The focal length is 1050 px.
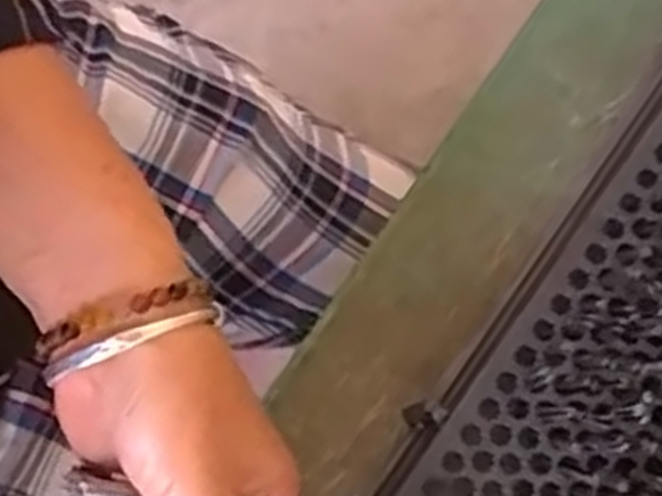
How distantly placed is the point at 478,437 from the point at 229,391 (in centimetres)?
10.5

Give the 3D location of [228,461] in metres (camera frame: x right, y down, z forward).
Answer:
(-0.032, 0.066, 0.316)

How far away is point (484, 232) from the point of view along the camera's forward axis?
0.46 meters

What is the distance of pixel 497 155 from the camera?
0.47m

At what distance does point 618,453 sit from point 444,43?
0.79 meters

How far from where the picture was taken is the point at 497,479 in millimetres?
377

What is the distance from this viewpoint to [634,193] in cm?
40.3

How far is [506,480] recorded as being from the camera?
1.237 ft

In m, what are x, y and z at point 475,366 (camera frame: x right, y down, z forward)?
(0.053, 0.044, 0.388)

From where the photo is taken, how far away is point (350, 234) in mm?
565

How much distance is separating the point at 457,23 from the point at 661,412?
79.1 cm

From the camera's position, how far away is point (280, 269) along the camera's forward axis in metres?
0.55

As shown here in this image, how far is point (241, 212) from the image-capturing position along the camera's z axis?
532 mm

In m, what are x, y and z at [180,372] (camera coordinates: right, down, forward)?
(-0.045, 0.037, 0.309)

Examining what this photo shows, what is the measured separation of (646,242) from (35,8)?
23.2cm

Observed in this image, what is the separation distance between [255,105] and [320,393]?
0.554 feet

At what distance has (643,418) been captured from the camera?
380mm
